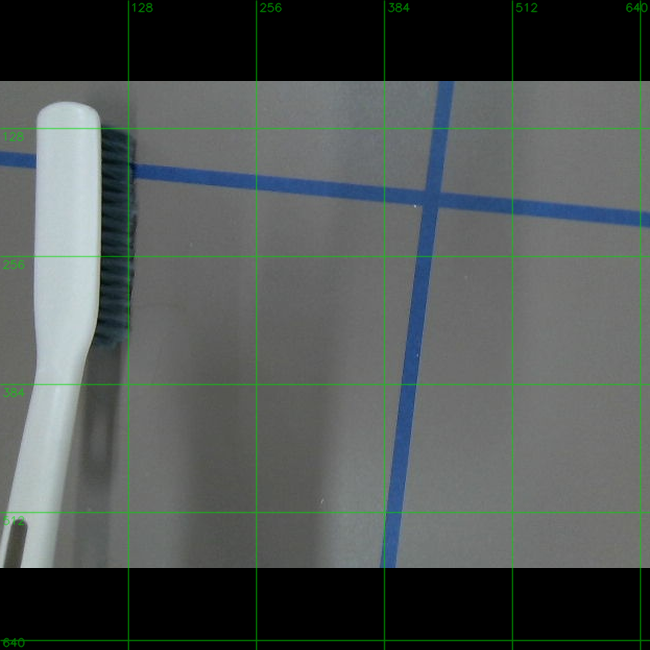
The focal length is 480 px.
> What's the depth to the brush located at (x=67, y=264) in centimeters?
27.9 cm.
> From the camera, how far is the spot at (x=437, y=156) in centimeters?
31.3 cm.
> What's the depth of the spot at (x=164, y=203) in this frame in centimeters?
32.7 cm.
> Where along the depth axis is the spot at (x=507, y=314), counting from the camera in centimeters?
30.8 cm.
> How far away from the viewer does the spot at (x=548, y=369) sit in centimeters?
30.6 cm.
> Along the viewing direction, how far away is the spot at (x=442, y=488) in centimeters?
31.0 cm.
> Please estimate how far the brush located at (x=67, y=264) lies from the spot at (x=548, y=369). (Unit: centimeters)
29.9 cm.
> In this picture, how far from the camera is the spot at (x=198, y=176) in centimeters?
32.5 cm.
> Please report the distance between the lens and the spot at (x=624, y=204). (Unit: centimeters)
30.3 cm.
